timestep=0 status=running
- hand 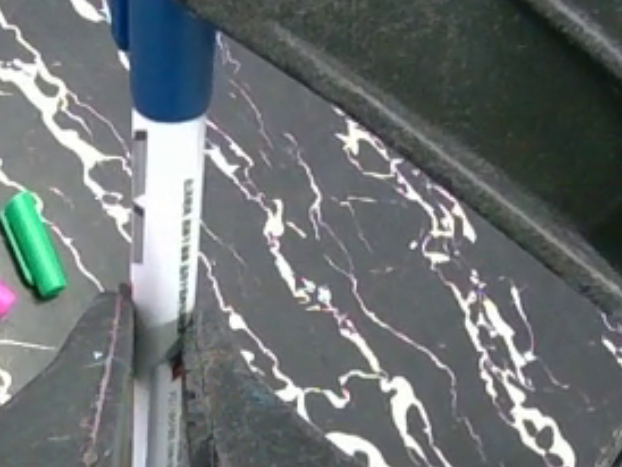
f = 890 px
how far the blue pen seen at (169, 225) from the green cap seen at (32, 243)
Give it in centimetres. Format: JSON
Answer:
{"estimate_cm": 22.2}
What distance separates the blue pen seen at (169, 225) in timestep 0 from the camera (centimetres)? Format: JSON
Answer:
{"estimate_cm": 12.8}
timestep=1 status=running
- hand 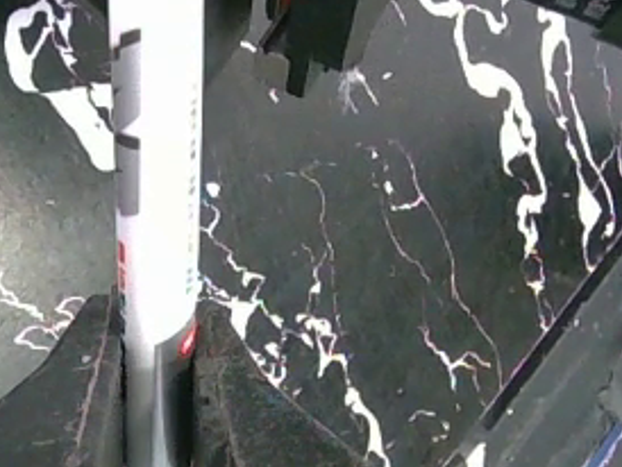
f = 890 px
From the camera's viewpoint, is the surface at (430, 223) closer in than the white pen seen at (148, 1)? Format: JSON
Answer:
{"estimate": false}
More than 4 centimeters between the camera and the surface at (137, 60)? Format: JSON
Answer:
{"estimate": true}
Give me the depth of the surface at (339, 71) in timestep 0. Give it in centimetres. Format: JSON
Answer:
{"estimate_cm": 10.7}
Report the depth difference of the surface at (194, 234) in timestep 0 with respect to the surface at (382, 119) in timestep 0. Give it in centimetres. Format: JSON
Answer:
{"estimate_cm": 2.2}
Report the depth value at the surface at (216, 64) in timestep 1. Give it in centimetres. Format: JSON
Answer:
{"estimate_cm": 15.8}
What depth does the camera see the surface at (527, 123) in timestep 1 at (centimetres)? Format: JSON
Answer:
{"estimate_cm": 35.1}
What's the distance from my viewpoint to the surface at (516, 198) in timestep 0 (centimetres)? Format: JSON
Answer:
{"estimate_cm": 12.1}
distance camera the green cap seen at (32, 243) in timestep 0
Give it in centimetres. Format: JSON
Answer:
{"estimate_cm": 33.3}
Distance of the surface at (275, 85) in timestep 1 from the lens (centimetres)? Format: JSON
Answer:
{"estimate_cm": 15.5}
